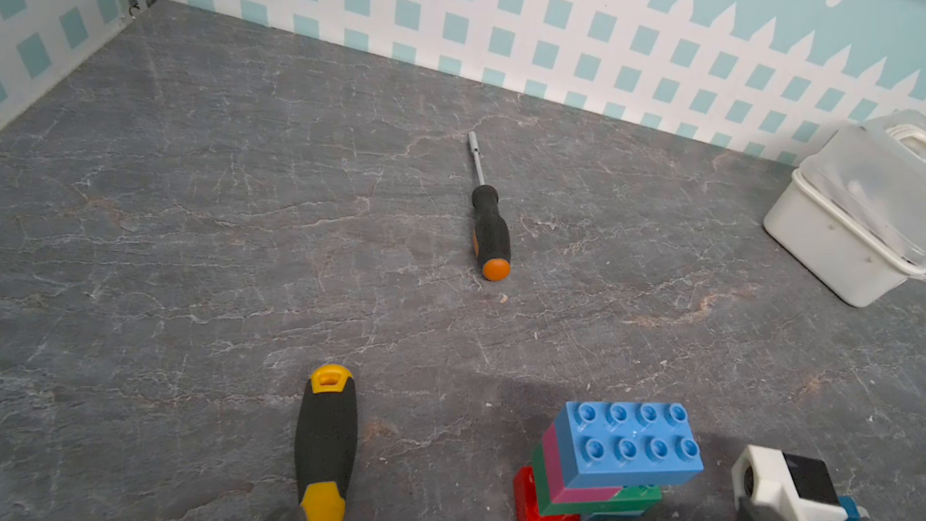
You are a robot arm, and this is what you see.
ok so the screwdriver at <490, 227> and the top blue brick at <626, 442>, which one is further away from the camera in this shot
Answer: the screwdriver
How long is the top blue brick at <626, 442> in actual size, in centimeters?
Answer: 6.7 cm
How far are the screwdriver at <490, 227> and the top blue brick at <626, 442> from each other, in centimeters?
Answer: 21.0 cm
